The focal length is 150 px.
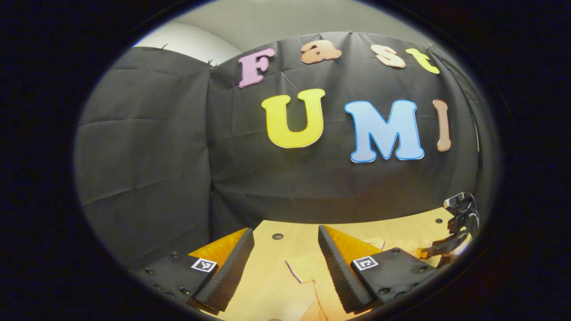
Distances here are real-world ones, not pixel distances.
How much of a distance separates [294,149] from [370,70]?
72.0cm

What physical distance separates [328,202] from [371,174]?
283 mm

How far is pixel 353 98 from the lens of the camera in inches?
24.20

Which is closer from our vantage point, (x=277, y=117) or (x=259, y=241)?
(x=259, y=241)

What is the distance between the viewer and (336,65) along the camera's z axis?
0.626 meters

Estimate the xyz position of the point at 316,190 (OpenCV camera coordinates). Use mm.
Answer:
(162, 163, 726)

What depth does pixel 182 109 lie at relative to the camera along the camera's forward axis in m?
0.758

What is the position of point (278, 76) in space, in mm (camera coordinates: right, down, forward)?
(-51, -660, 783)

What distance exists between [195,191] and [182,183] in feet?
0.406

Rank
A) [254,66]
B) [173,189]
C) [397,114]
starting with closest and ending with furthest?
1. [397,114]
2. [173,189]
3. [254,66]

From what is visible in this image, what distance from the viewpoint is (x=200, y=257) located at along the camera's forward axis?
0.231 feet

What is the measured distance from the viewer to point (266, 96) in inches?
32.36

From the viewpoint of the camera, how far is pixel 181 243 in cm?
60.2

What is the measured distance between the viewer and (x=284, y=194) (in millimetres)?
791

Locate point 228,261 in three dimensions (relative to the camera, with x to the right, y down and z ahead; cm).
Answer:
(-4.2, 8.0, 7.4)

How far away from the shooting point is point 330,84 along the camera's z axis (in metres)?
0.663

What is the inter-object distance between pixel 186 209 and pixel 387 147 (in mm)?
1258

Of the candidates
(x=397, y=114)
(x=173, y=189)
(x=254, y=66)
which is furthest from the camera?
(x=254, y=66)

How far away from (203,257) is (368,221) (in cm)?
84.9

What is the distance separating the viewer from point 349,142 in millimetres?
657

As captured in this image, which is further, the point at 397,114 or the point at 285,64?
the point at 285,64

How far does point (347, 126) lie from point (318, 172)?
30.8 cm

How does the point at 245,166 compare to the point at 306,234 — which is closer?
the point at 306,234
